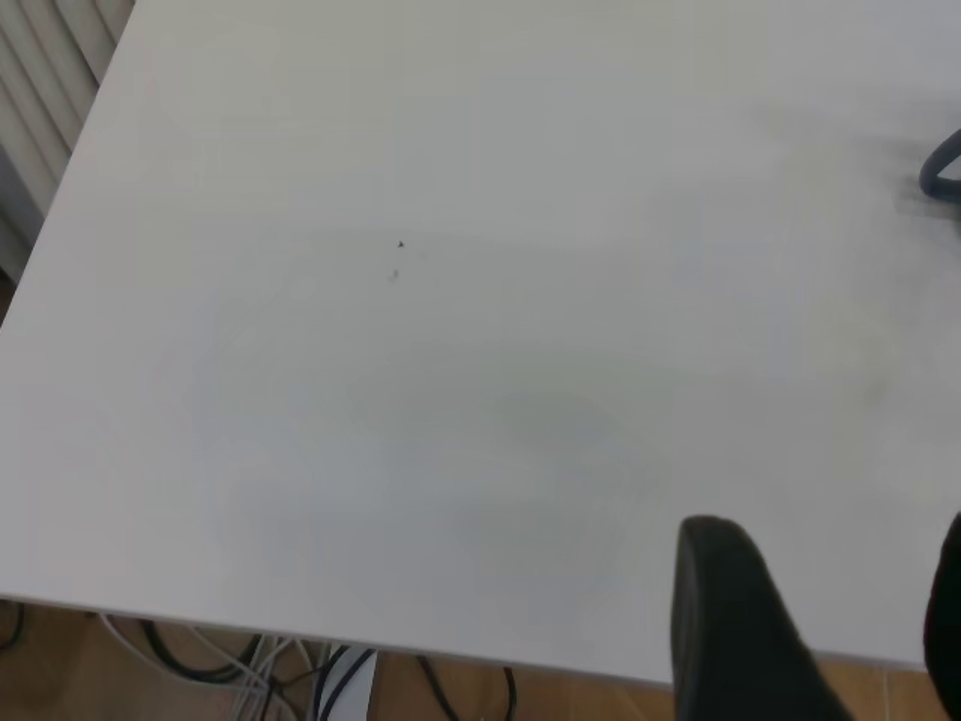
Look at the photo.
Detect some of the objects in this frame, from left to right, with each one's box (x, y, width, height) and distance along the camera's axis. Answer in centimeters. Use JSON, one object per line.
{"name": "white radiator", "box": [0, 0, 135, 282], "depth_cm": 77.0}
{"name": "black cable", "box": [140, 620, 121, 65], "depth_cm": 143.1}

